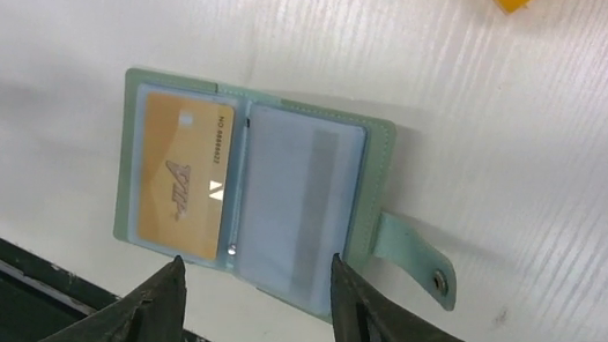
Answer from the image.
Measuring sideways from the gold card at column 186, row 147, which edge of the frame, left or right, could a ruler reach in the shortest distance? left
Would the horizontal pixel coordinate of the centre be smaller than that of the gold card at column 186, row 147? no
